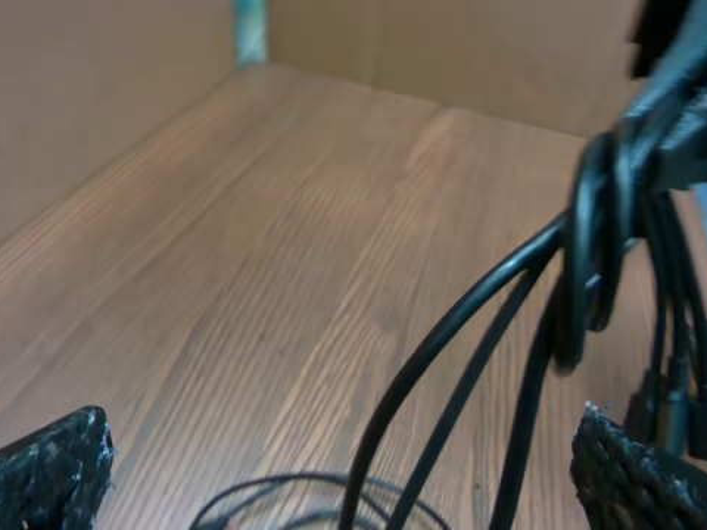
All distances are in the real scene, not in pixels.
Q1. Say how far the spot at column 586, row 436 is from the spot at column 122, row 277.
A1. 51.2 cm

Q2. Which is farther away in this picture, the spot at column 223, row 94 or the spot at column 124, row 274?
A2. the spot at column 223, row 94

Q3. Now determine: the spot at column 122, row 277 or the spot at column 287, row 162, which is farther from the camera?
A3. the spot at column 287, row 162

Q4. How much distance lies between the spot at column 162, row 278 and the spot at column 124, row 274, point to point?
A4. 4.1 cm

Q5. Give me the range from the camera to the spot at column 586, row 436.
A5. 9.1 cm

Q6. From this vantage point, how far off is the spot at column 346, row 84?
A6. 89.7 cm

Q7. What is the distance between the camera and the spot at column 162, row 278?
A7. 51.5 cm

